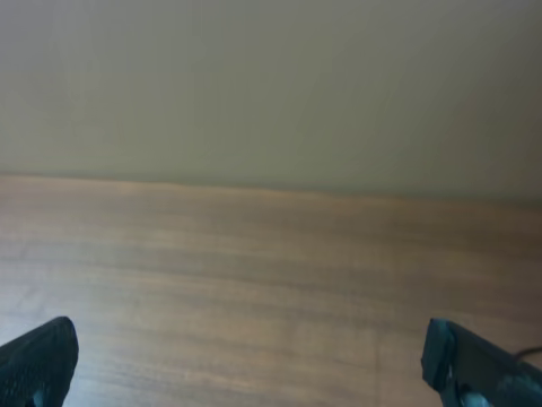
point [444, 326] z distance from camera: 4 inches
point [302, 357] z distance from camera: 17 inches
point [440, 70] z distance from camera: 22 inches
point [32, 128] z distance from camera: 28 inches
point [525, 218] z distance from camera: 24 inches
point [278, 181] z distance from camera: 28 inches
